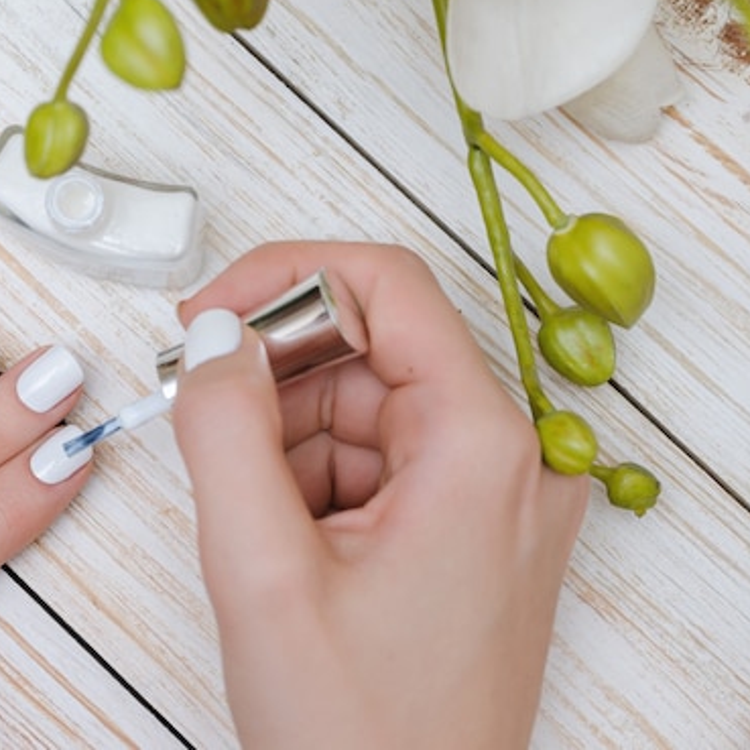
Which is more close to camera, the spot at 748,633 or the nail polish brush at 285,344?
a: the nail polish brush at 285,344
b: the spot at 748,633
a
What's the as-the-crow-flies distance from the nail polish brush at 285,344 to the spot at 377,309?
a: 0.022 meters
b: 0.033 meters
a
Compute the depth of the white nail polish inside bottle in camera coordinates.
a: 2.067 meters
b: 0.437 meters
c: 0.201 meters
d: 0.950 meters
b
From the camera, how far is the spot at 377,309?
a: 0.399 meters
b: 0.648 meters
a
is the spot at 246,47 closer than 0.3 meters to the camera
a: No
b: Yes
a
